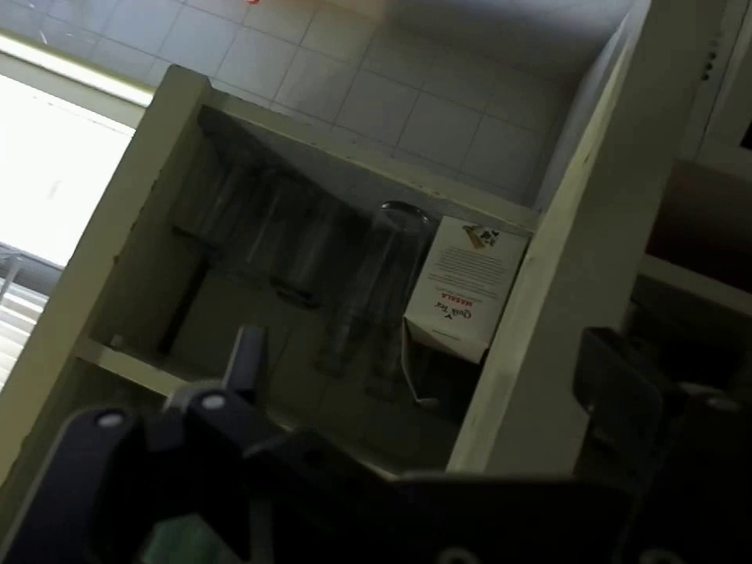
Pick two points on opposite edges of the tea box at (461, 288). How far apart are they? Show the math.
Physical size ≈ 14.2 cm
Edge pixels: (440, 348), (485, 226)
Apparent size = sqrt((485 - 440)^2 + (348 - 226)^2) = 130 px
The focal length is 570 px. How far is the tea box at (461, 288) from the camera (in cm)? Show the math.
Depth = focal length * physical size / apparent size = 570 * 14.2 / 130 = 62.3 cm
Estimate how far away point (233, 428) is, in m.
0.107
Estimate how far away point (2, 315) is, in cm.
90.1
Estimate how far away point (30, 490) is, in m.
0.592
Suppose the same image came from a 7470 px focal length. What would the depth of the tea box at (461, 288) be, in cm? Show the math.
Depth = focal length * physical size / apparent size = 7470 * 14.2 / 130 = 816.0 cm
